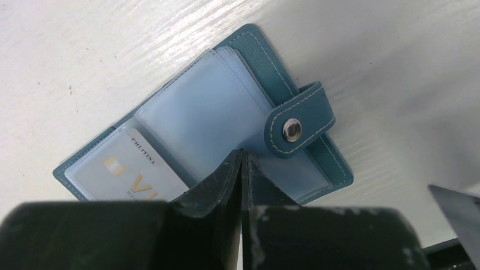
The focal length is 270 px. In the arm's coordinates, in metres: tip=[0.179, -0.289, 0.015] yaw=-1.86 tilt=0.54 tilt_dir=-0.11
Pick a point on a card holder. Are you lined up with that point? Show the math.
Card holder: pixel (211, 115)
Where the gripper would land: (245, 150)
Offset right in the image: about -0.017 m
Offset up in the image: about 0.022 m
Image right, in the arm's axes = (cos(yaw), sin(yaw)) = (cos(-1.86), sin(-1.86)) = (-0.285, -0.958)
Image up, in the arm's axes = (-sin(yaw), cos(yaw)) = (0.958, -0.285)
Move = offset right * image right + offset up * image up = -0.017 * (-0.285, -0.958) + 0.022 * (0.958, -0.285) = (0.026, 0.010) m
Goal = tip + move = (0.179, -0.289) + (0.026, 0.010) = (0.205, -0.279) m
Length of the move = sqrt(0.026^2 + 0.010^2) = 0.028 m
Lined up (within 0.02 m)? 0.028 >= 0.02, so no
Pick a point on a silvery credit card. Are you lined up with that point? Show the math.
Silvery credit card: pixel (122, 171)
Where the gripper would land: (245, 150)
Offset right in the image: about -0.069 m
Offset up in the image: about -0.011 m
Image right, in the arm's axes = (cos(yaw), sin(yaw)) = (cos(-1.86), sin(-1.86)) = (-0.285, -0.958)
Image up, in the arm's axes = (-sin(yaw), cos(yaw)) = (0.958, -0.285)
Move = offset right * image right + offset up * image up = -0.069 * (-0.285, -0.958) + (-0.011) * (0.958, -0.285) = (0.009, 0.069) m
Goal = tip + move = (0.179, -0.289) + (0.009, 0.069) = (0.188, -0.220) m
Length of the move = sqrt(0.009^2 + 0.069^2) = 0.070 m
Lined up (within 0.02 m)? 0.070 >= 0.02, so no
